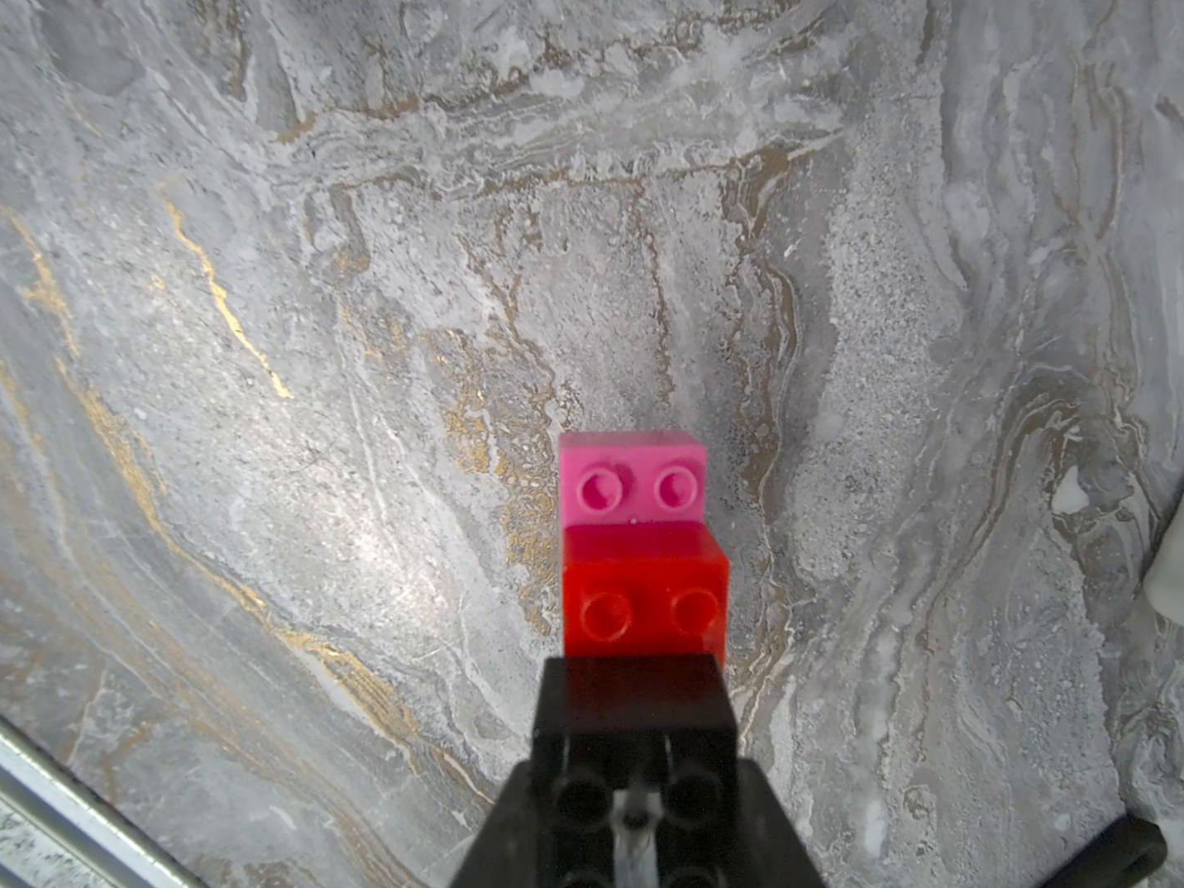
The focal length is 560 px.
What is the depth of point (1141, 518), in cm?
27.7
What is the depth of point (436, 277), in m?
0.192
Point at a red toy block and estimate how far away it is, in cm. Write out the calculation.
Pixel: (645, 583)
Edge pixels: (562, 587), (727, 593)
Apparent size = sqrt((727 - 562)^2 + (593 - 587)^2) = 165 px
True size: about 3.0 cm
Depth = focal length * true size / apparent size = 560 * 3.0 / 165 = 10.2 cm
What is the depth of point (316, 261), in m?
0.184
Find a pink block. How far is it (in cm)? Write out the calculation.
Pixel: (628, 473)
Edge pixels: (559, 480), (704, 478)
Apparent size = sqrt((704 - 559)^2 + (480 - 478)^2) = 145 px
True size: about 2.8 cm
Depth = focal length * true size / apparent size = 560 * 2.8 / 145 = 10.8 cm
